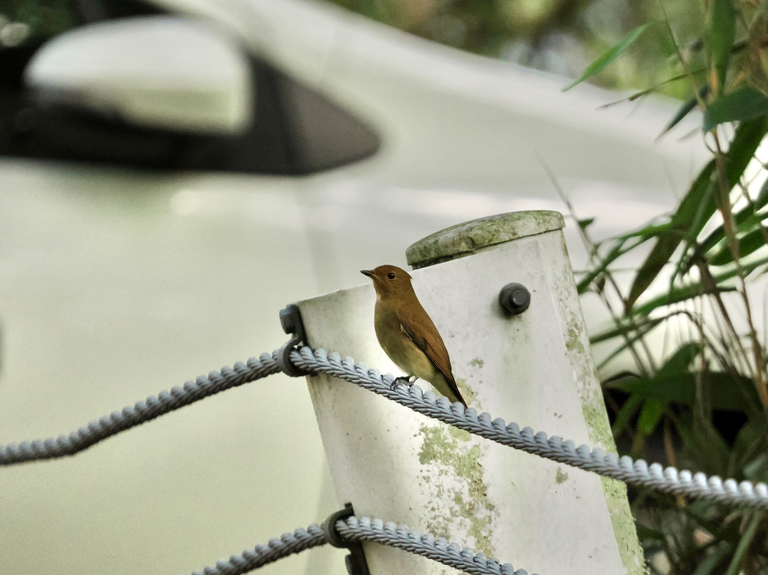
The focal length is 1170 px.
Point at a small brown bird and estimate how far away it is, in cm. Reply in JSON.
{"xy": [409, 331], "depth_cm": 87.5}
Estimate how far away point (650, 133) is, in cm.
186.1
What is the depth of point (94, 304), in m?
1.260
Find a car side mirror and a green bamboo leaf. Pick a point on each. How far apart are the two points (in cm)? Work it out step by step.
Car side mirror: pixel (148, 76), depth ≈ 134.5 cm
Green bamboo leaf: pixel (686, 389), depth ≈ 137.0 cm
Gap in the image plane ≈ 72.2 cm
Depth gap = 137.0 − 134.5 = 2.5 cm
Total distance = √(gap in the image plane² + depth gap²) = √(72.2² + 2.5²) = 72.2 cm
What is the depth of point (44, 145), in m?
1.323
